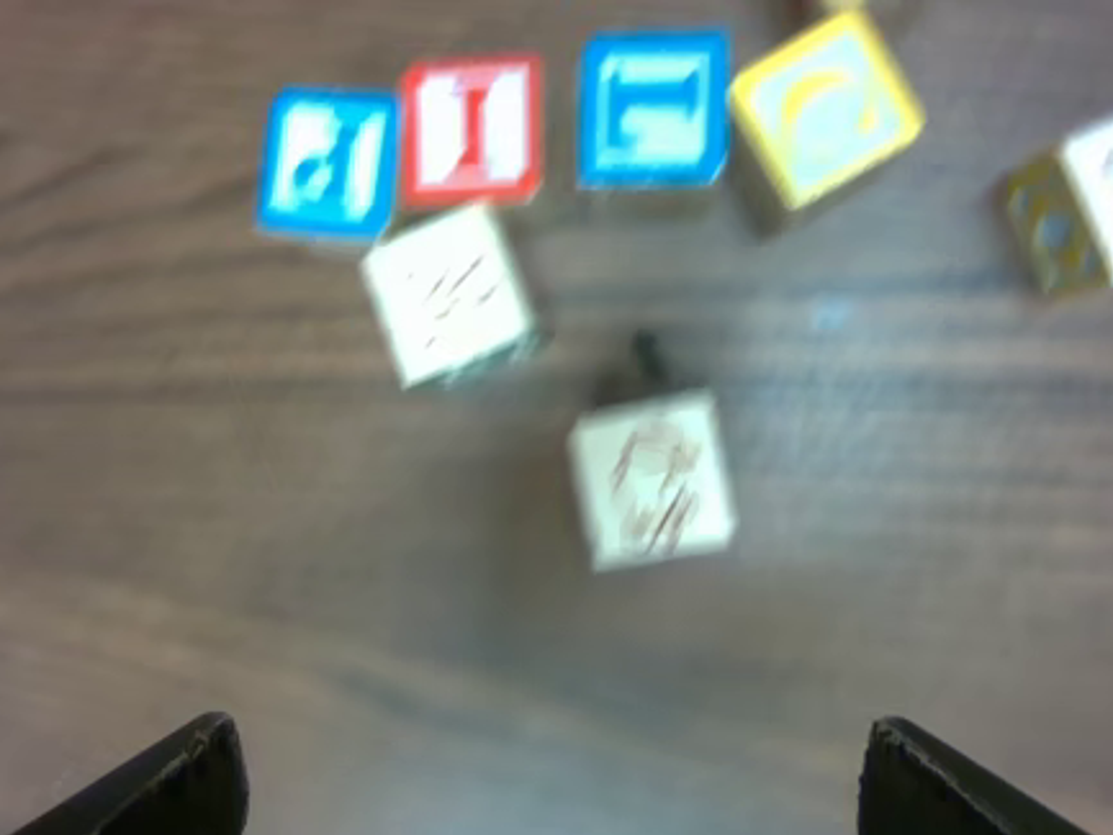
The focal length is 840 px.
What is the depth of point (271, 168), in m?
0.183
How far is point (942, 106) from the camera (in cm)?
19.2
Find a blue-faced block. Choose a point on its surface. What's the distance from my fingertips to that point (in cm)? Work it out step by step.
Where the fingertips would meet: at (546, 765), depth: about 9.5 cm
Blue-faced block: at (335, 127), depth: about 18.1 cm
Forward = object depth - fingertip depth = 18.1 - 9.5 = 8.6 cm
Right of the fingertips: about -4.6 cm
Down from the fingertips: about -10.7 cm
Straight-line distance = sqrt(forward^2 + right^2 + down^2) = sqrt(8.6^2 + (-4.6)^2 + (-10.7)^2) = 14.5 cm
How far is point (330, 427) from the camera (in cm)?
21.6
